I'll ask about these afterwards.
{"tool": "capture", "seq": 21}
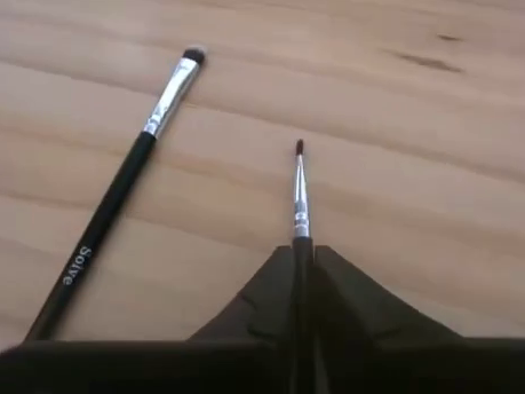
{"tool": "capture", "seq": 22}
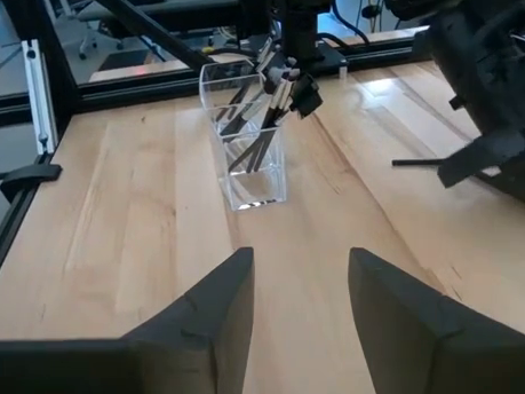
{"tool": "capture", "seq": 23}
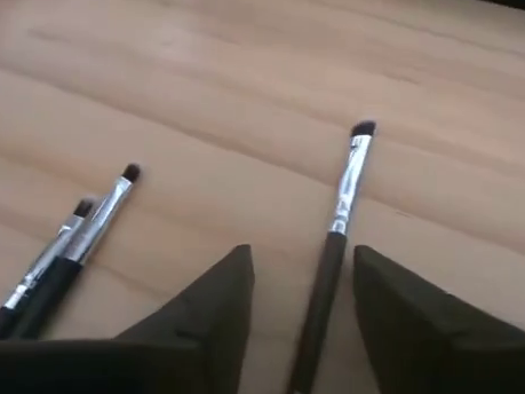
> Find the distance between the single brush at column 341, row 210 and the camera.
9.8 centimeters
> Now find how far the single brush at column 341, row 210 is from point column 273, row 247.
2.1 centimeters
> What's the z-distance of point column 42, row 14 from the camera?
13.2 centimeters
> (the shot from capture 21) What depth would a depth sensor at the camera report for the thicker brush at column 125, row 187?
11.0 centimeters
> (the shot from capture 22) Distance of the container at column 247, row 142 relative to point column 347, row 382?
20.8 centimeters
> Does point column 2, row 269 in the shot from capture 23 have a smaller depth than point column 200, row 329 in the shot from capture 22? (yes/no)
no
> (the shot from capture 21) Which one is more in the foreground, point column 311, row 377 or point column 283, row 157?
point column 311, row 377
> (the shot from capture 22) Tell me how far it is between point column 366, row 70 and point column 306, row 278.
44.5 centimeters
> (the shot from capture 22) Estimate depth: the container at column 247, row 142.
33.6 centimeters
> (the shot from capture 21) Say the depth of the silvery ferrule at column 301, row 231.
10.3 centimeters
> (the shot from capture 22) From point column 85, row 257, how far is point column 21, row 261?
5.8 centimeters
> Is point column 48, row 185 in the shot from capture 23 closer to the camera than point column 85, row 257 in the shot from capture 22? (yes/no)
yes
